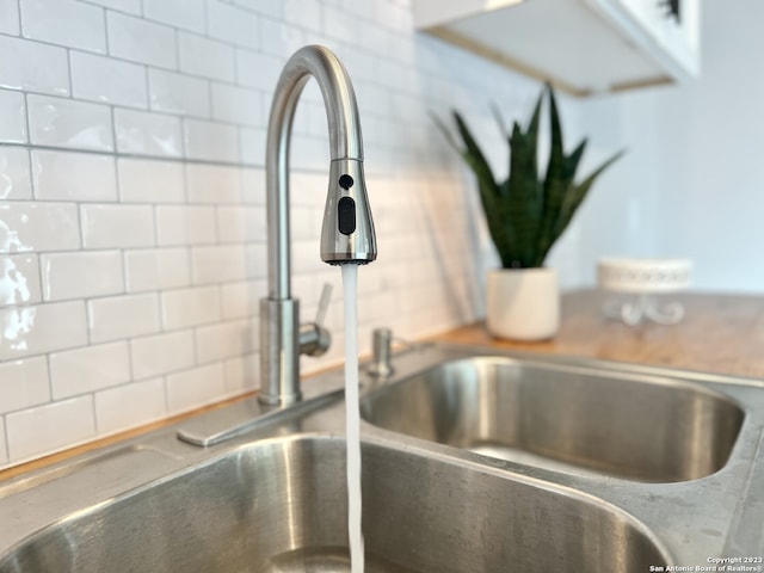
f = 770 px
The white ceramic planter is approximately 0.13 m in width.
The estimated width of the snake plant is 0.31 m.
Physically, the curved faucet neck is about 0.31 m in length.
